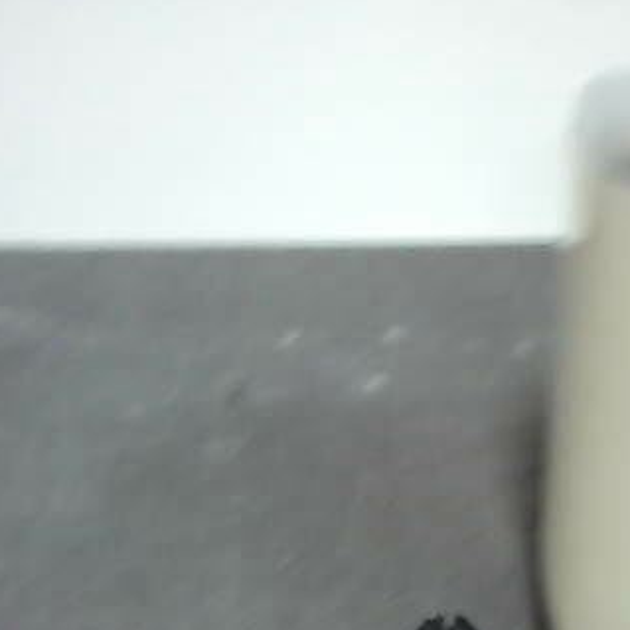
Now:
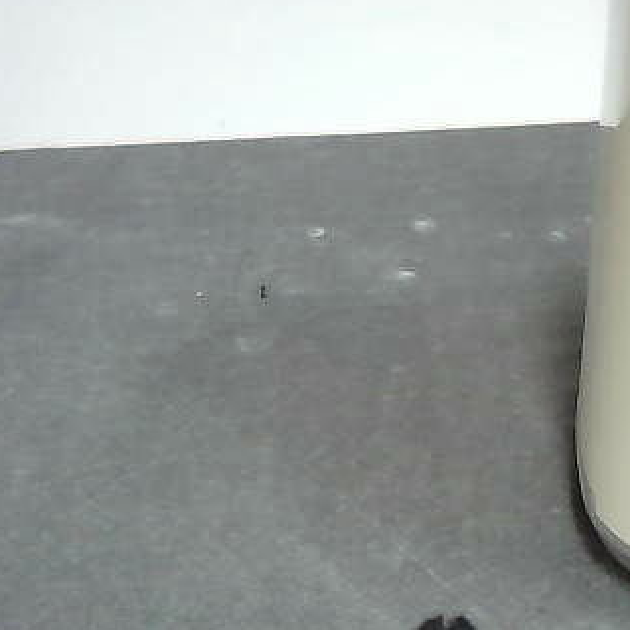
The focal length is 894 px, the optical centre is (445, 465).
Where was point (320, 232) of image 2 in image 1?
[293, 338]
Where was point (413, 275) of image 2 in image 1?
[383, 384]
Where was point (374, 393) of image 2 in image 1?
[343, 502]
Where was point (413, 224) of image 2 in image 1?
[384, 333]
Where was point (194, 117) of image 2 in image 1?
[173, 221]
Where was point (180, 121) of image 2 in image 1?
[159, 224]
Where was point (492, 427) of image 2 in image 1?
[459, 539]
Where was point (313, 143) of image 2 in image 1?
[288, 250]
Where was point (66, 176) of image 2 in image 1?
[43, 273]
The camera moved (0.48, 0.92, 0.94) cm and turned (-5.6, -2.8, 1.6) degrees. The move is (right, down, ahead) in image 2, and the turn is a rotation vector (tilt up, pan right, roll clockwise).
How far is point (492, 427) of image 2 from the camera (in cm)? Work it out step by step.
In image 1: (459, 539)
Lens distortion: small
With the camera's turn undone = (459, 539) rotated by (5.6, 2.8, -1.6) degrees = (504, 450)
Disparity in y = 450 - 427 = 23 px
Pixels from centre = 450 - 465 = -15 px
Depth = (focal length × move down - pixels from centre × move ahead) / disparity = (894 × 0.92 - (-15) × 0.94) / 23 = (822.48 - (-14.1)) / 23 = 836.58 / 23 = 36.4 cm
